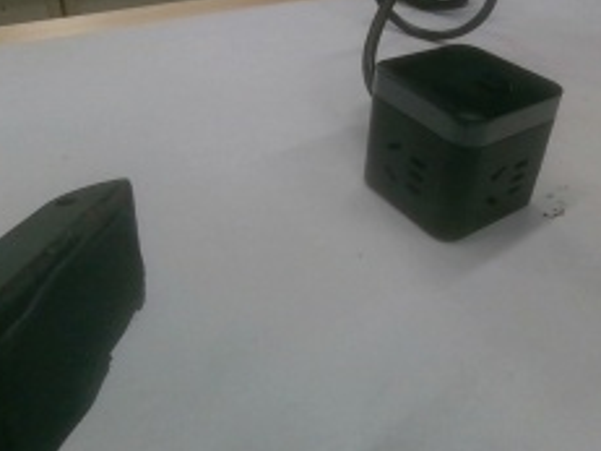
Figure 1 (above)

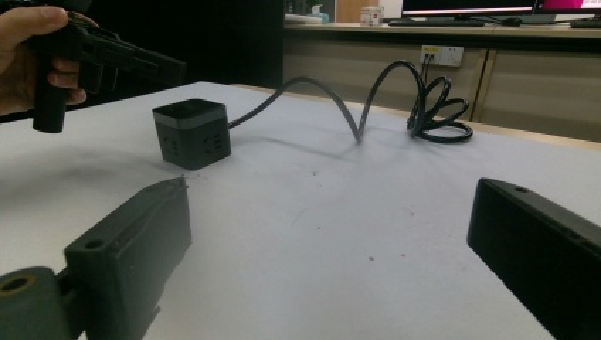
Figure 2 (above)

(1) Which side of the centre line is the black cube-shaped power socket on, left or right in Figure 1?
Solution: right
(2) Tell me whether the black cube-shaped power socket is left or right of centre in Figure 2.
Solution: left
